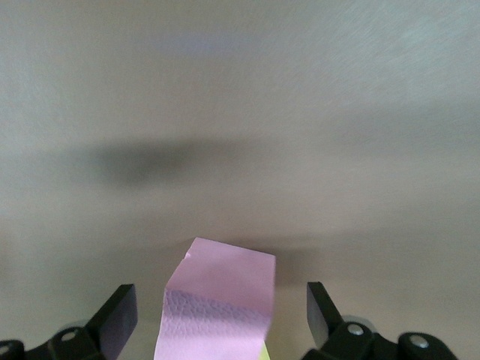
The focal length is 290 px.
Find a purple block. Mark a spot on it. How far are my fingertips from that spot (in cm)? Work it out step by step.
Where the fingertips would meet: at (222, 286), depth ≈ 16.4 cm
Purple block: at (217, 313), depth ≈ 14.5 cm
Forward = object depth - fingertip depth = 14.5 - 16.4 = -1.9 cm
Right of the fingertips ≈ -0.1 cm
Down from the fingertips ≈ 0.6 cm
Distance = √(forward² + right² + down²) = √((-1.9)² + (-0.1)² + 0.6²) = 2.0 cm
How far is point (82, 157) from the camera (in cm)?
20.5
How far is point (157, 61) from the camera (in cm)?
18.1
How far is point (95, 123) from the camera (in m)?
0.197
